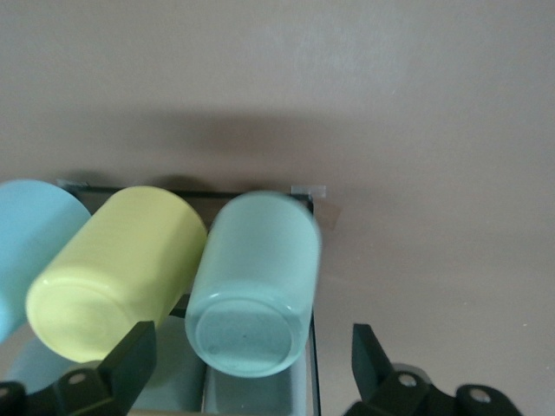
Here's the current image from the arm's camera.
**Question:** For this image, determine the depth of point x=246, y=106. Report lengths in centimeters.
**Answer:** approx. 27.1 cm

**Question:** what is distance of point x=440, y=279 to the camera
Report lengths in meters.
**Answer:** approx. 0.323 m

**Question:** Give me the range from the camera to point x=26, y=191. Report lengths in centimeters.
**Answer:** approx. 19.4 cm

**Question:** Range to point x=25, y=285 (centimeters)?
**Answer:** approx. 16.6 cm

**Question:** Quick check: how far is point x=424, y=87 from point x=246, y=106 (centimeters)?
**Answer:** approx. 14.1 cm

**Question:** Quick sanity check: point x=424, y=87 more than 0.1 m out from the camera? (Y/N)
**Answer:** Y

